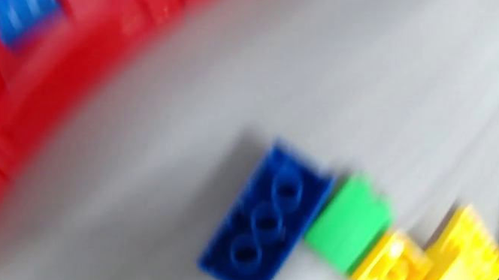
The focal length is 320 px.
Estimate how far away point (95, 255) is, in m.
0.15
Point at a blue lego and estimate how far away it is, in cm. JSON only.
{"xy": [283, 196], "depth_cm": 13.7}
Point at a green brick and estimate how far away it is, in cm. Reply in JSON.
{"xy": [355, 219], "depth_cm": 13.8}
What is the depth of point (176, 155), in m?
0.16
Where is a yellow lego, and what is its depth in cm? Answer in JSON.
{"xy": [392, 272], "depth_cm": 13.1}
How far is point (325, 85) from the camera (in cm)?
16.0
